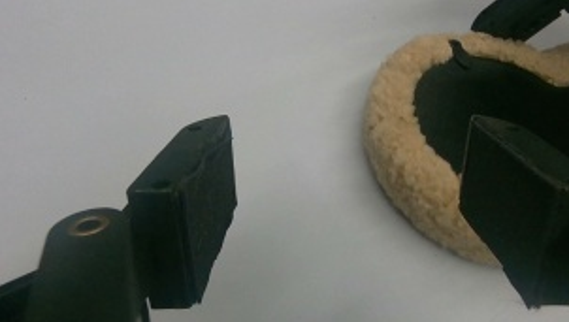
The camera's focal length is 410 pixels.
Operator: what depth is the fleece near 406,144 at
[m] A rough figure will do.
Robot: Somewhere near 0.18 metres.
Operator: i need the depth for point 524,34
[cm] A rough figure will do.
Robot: It's 23 centimetres away.
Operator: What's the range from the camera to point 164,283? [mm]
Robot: Its depth is about 81 millimetres.
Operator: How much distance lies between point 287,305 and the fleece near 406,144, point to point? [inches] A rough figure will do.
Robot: They're about 3 inches apart.
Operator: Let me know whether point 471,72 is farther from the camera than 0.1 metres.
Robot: yep
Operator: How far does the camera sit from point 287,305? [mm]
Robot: The depth is 150 millimetres.
